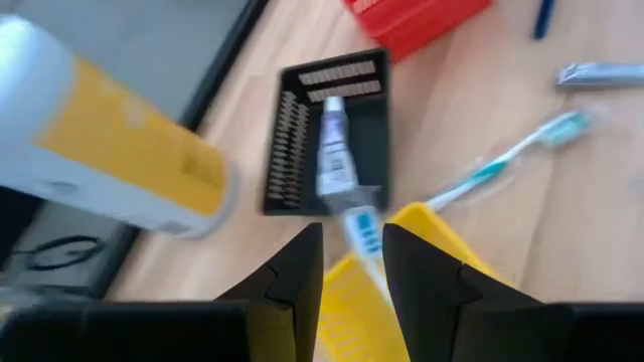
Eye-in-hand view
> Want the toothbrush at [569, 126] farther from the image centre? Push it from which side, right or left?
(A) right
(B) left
(B) left
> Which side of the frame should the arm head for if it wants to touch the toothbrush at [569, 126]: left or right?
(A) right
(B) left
(A) right
